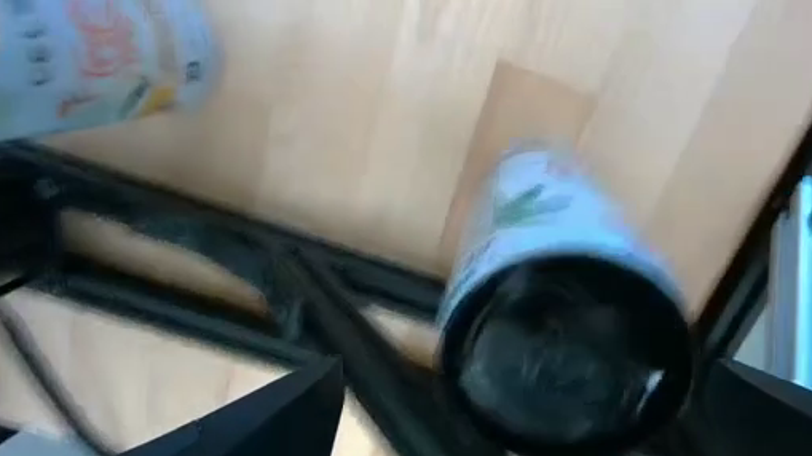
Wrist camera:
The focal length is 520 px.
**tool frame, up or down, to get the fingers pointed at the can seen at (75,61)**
up

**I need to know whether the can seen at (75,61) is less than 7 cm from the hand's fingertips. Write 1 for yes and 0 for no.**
0

